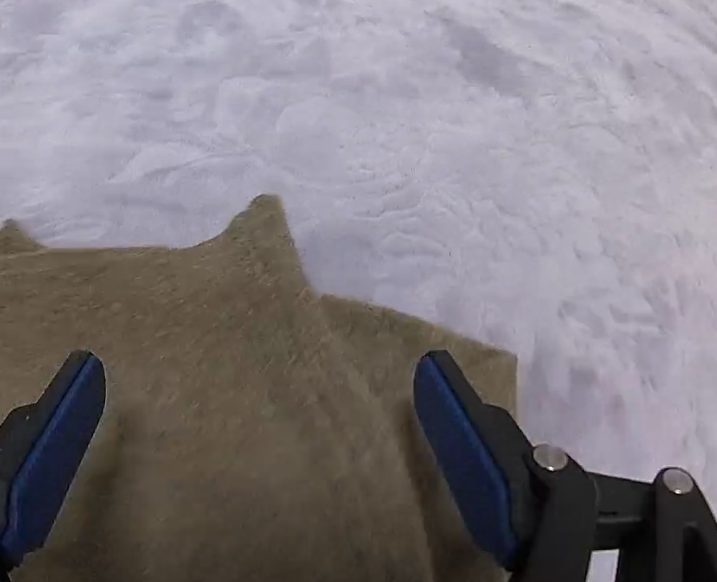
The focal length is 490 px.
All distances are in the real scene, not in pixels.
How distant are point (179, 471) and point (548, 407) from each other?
12.1 centimetres

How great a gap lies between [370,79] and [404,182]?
63 millimetres

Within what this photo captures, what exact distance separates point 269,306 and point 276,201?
0.04 metres

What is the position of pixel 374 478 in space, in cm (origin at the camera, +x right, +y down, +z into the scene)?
(0.6, 5.2, 13.1)

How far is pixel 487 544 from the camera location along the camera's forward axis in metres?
0.08

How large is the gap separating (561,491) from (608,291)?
5.22 inches

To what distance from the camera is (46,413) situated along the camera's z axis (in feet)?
0.27

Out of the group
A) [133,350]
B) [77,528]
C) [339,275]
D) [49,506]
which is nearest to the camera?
[49,506]

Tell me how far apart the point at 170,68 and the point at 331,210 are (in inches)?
4.77

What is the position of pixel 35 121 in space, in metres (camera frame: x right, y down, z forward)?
(-0.156, -0.081, 0.193)

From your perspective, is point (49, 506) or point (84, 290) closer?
point (49, 506)

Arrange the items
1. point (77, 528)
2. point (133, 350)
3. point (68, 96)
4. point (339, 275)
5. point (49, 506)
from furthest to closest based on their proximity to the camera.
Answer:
1. point (68, 96)
2. point (339, 275)
3. point (133, 350)
4. point (77, 528)
5. point (49, 506)

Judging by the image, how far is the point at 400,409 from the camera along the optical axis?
0.14 metres

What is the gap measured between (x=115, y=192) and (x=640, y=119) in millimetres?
273

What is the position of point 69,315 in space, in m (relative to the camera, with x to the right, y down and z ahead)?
(-0.100, 0.011, 0.151)

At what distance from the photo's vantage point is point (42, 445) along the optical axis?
73mm

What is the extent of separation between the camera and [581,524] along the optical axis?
67 millimetres

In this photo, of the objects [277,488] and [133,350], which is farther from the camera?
[133,350]

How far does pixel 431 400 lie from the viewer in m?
0.11

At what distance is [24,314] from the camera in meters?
0.15

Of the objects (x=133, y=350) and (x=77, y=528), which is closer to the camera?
(x=77, y=528)

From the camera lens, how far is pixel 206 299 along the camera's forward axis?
158mm

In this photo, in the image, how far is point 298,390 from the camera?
145mm
